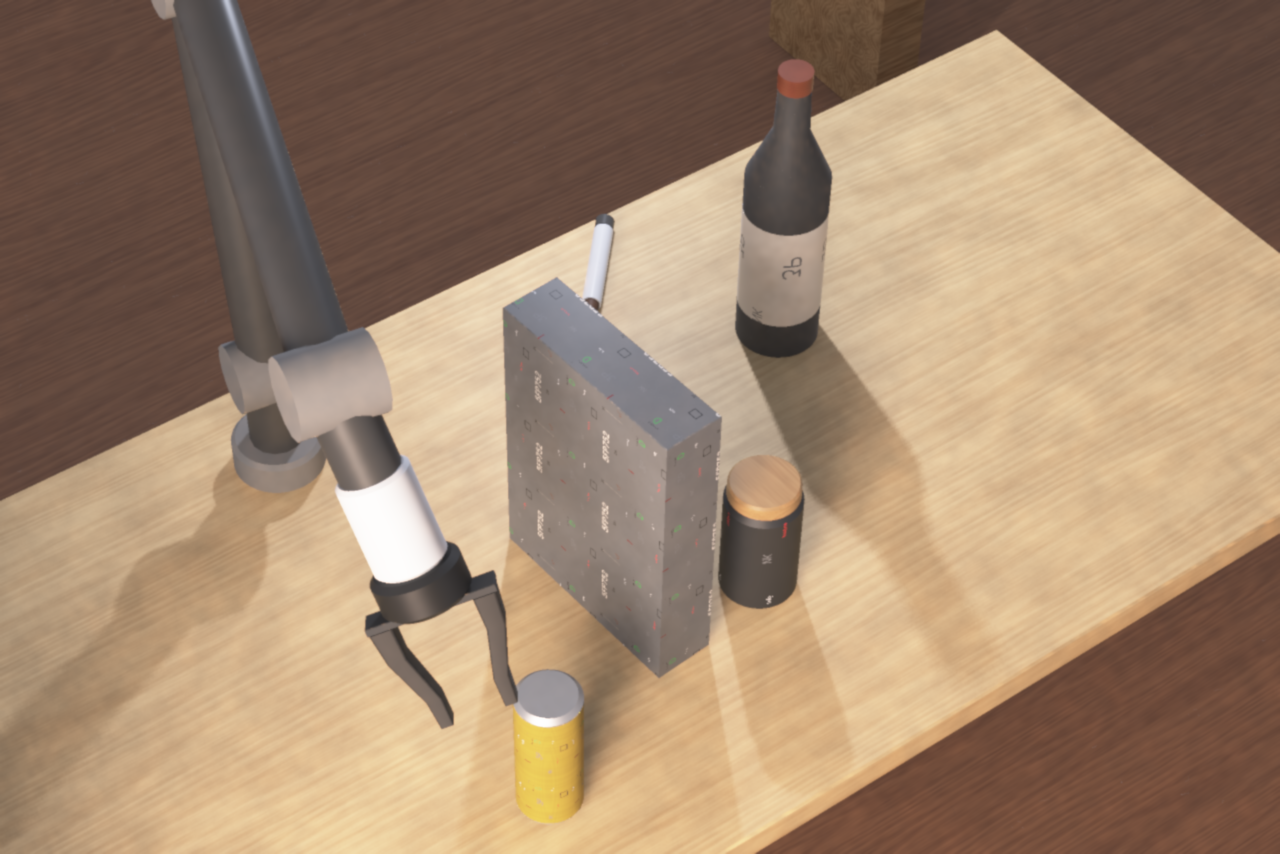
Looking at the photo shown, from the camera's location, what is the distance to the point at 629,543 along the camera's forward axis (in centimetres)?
205.5

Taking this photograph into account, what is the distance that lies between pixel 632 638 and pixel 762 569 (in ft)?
0.391

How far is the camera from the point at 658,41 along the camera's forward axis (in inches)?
144.47

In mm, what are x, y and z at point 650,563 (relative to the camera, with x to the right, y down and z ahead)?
(8, 106, 2043)

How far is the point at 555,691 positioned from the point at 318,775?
230 mm

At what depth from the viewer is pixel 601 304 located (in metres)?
2.425

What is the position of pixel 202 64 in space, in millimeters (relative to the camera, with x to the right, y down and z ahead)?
(-316, -262, 1907)

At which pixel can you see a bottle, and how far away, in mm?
(784, 226), 2264 mm

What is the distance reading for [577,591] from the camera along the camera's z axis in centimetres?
217.5

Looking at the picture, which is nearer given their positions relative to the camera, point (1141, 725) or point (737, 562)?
point (737, 562)

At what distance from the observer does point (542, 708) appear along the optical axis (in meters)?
1.944

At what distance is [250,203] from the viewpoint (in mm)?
1837

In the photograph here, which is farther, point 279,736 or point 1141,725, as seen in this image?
point 1141,725

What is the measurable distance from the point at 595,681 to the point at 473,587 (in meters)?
0.314

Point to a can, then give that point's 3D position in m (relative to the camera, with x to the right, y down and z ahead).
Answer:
(549,746), at (-0.067, 0.237, 1.956)

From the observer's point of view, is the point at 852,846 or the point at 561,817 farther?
the point at 852,846

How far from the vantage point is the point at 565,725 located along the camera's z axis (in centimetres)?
194.3

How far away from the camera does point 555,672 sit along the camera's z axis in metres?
1.967

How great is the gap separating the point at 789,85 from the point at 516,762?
23.87 inches
